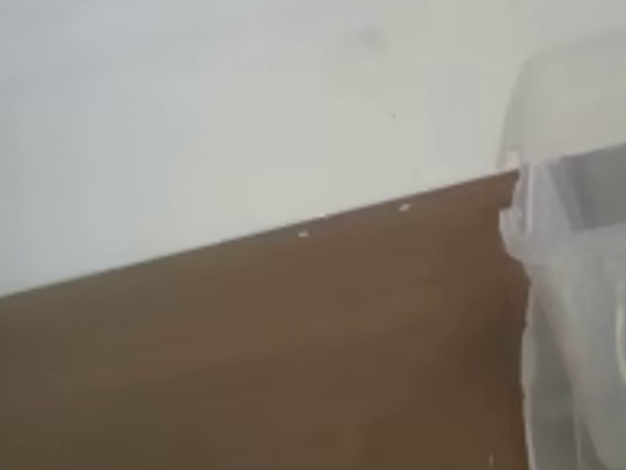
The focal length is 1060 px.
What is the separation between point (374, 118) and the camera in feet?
2.033

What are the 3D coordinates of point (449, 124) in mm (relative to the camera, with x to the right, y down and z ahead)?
(81, -64, 615)

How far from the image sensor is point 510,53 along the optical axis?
59.0 cm

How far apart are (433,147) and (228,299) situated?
0.147 m

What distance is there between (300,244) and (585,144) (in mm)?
214

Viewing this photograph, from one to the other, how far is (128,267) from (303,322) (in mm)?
177

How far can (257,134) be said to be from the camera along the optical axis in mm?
635

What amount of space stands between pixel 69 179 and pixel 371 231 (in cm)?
18.6

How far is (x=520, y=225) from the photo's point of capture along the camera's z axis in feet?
1.048

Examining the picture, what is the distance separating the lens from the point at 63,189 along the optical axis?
0.671 metres

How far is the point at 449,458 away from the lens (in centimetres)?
40.1

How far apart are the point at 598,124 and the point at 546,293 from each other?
0.171 meters

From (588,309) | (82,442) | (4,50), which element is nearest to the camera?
(588,309)

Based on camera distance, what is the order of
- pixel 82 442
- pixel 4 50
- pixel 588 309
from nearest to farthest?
pixel 588 309, pixel 82 442, pixel 4 50

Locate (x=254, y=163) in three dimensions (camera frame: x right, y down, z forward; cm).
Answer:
(-3.1, -4.2, 64.4)

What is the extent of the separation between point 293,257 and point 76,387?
0.445 feet

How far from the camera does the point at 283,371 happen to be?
50.6cm

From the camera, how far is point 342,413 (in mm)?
457

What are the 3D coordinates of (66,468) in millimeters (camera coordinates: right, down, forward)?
(-107, 105, 498)

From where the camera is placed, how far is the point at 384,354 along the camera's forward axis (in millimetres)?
486

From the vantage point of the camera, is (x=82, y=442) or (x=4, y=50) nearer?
(x=82, y=442)
